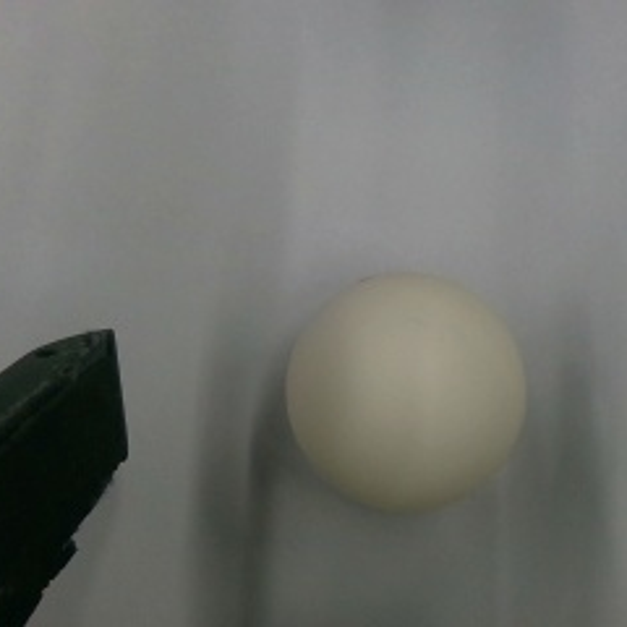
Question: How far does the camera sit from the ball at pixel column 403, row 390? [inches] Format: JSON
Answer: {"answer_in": 3.4}

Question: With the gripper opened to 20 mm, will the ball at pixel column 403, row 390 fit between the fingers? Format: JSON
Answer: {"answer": false}

